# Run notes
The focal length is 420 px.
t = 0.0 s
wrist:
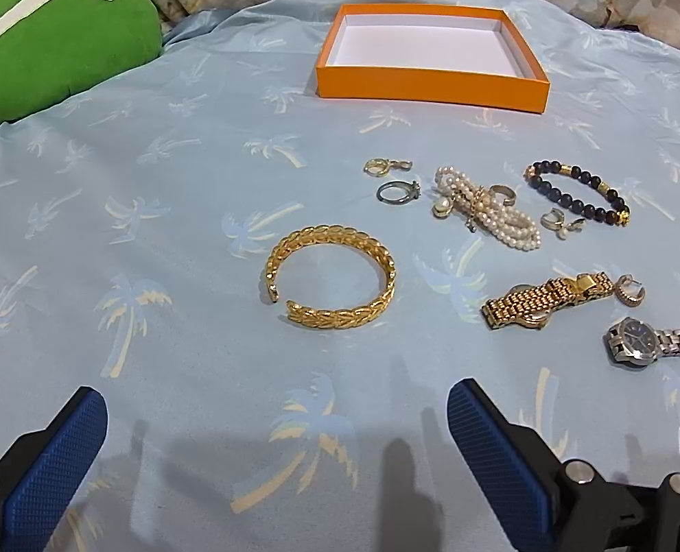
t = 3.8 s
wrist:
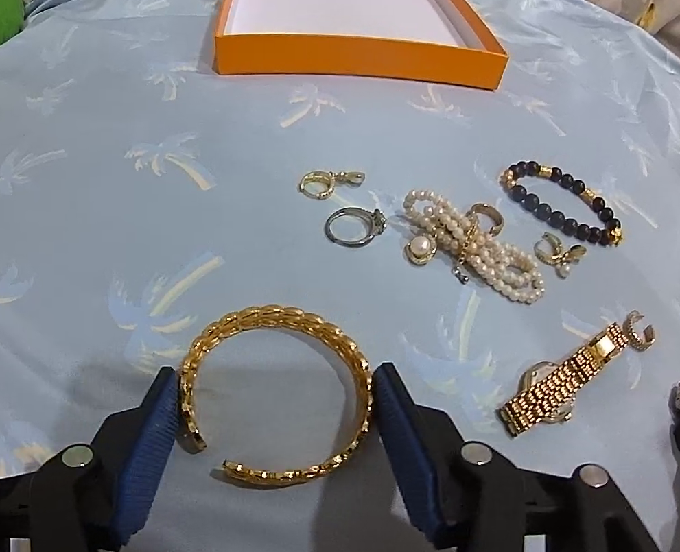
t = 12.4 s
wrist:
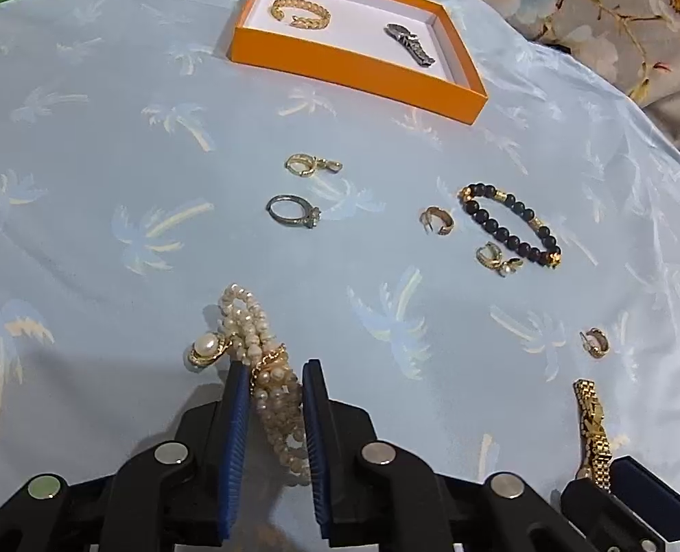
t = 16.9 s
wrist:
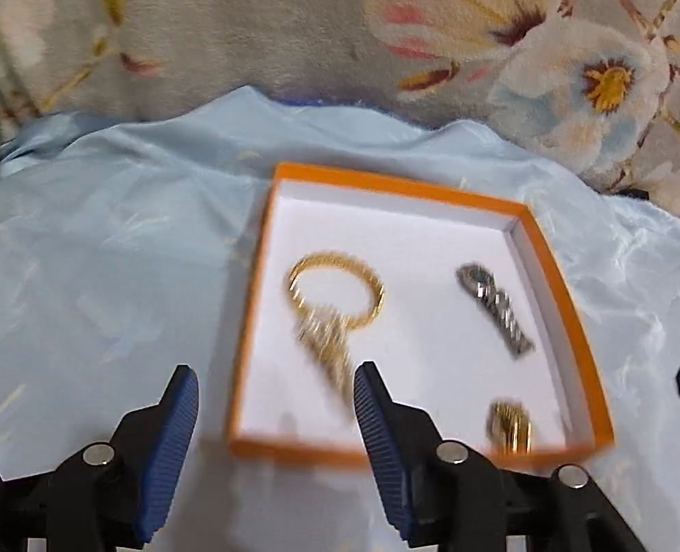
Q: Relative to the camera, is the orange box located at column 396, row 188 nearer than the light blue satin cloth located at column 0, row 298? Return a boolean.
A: false
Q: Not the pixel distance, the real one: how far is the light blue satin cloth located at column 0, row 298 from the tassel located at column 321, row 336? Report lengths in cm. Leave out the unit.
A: 19.6
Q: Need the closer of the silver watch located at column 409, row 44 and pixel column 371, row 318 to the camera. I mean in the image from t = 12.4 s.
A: pixel column 371, row 318
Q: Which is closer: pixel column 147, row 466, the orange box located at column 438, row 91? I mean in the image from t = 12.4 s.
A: pixel column 147, row 466
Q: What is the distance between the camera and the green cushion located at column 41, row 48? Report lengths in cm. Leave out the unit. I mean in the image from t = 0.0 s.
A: 38.0
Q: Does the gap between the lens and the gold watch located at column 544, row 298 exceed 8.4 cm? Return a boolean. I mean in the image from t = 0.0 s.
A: true
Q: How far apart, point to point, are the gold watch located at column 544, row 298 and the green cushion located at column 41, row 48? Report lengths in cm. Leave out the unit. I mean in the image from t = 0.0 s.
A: 59.0
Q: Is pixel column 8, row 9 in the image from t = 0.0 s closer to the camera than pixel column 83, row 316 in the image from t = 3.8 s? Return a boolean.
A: false
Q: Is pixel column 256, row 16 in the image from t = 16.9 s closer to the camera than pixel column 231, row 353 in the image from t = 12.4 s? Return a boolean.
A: false
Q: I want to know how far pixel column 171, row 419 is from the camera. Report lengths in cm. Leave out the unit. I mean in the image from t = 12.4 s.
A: 12.0
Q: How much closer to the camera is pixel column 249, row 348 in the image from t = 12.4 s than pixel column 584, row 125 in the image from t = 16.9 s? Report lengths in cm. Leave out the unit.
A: 24.2
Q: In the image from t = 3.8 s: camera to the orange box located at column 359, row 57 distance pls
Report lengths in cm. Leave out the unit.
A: 25.7
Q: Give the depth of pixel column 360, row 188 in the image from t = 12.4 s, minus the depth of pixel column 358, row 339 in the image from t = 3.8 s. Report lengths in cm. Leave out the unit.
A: 8.2
